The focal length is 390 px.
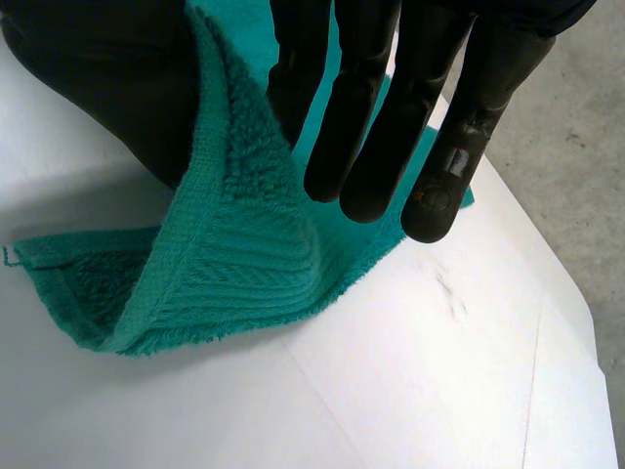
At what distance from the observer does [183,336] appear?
0.427ft

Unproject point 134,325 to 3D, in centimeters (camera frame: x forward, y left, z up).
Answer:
(11.8, 5.4, -2.9)

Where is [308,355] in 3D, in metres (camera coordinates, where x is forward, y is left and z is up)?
(0.172, 0.000, -0.055)

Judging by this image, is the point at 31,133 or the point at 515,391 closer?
the point at 31,133

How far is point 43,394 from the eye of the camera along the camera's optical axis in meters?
0.10

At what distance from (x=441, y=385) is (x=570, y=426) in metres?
0.18

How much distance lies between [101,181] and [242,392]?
9.6cm

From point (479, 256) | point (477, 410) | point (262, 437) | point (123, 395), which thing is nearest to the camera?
point (123, 395)

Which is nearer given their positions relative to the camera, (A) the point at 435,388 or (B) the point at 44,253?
(B) the point at 44,253

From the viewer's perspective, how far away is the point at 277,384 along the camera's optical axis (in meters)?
0.15

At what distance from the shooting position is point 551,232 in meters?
0.59

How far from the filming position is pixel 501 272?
38.3 centimetres

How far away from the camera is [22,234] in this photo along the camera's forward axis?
0.391ft

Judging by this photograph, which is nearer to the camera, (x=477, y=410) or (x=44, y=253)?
(x=44, y=253)

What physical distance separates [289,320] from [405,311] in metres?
0.10

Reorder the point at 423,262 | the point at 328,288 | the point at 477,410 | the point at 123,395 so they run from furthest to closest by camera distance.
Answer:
the point at 423,262
the point at 477,410
the point at 328,288
the point at 123,395

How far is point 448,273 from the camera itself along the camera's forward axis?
11.87 inches

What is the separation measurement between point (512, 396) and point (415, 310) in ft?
0.36

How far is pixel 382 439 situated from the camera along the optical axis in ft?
0.58

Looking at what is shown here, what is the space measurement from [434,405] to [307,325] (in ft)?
0.31

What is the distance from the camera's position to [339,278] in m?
0.20

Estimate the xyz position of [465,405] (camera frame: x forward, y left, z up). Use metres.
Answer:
(0.232, -0.095, -0.106)

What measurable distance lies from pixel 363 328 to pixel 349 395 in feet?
0.12
